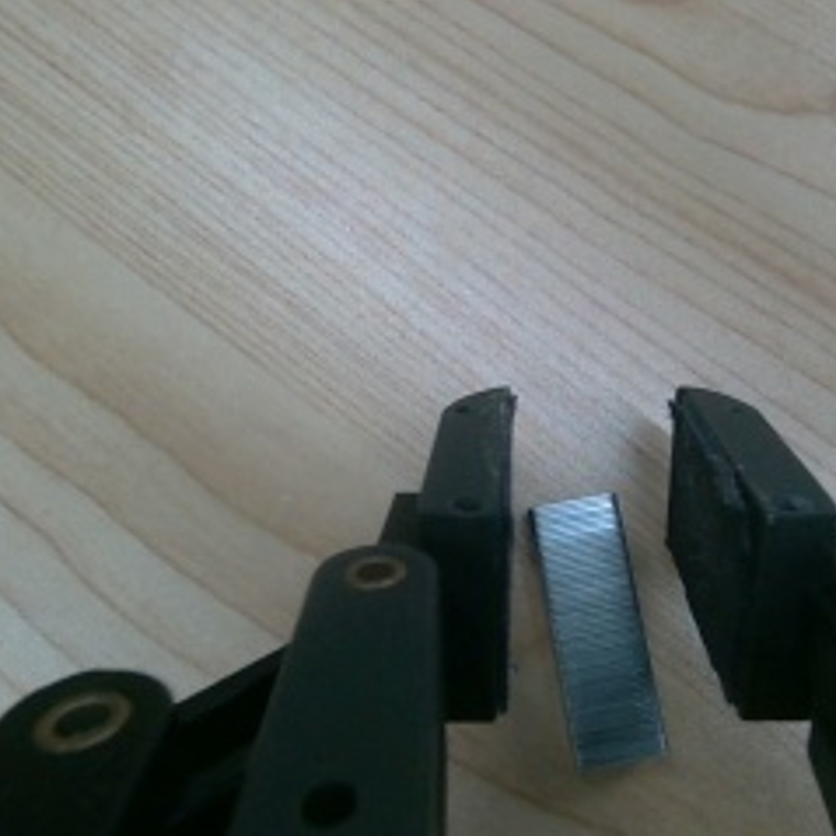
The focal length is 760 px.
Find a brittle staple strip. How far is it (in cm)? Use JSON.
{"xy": [592, 631], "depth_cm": 10.4}
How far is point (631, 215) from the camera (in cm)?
12.5
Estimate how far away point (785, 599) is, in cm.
7.2
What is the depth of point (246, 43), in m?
0.128
